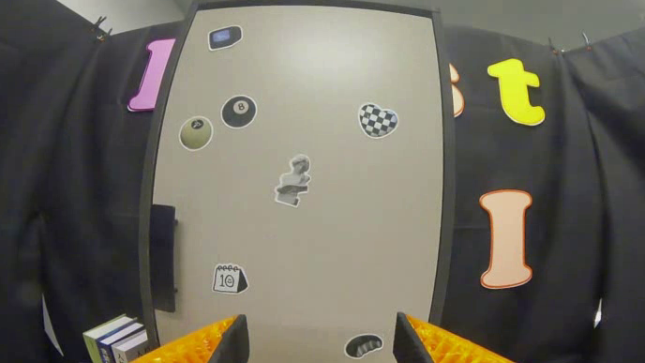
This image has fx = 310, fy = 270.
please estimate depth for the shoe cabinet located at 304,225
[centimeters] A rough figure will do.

36

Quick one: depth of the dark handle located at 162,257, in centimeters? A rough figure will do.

33

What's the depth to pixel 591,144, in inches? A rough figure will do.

27

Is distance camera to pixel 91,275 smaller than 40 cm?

no

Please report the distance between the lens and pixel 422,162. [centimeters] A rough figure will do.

36

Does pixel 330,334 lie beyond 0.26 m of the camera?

yes

